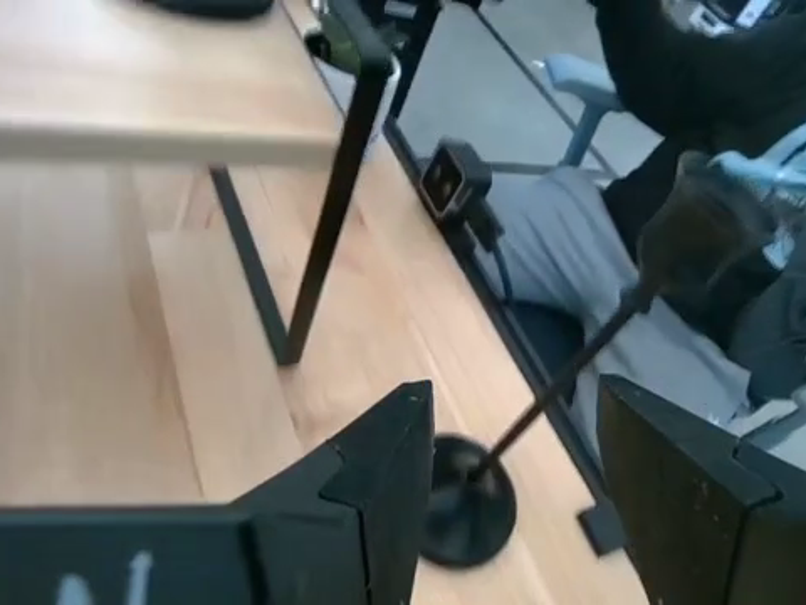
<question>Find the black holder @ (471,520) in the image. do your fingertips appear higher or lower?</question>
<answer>In the image, the fingertips appear higher than the black holder @ (471,520).</answer>
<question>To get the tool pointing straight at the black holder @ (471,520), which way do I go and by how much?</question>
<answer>Move the gripper 1.0 centimetres to the left and 13.5 centimetres down.</answer>
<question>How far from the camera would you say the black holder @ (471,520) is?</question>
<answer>26.8 centimetres from the camera.</answer>
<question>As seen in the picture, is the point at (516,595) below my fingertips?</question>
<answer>Yes.</answer>
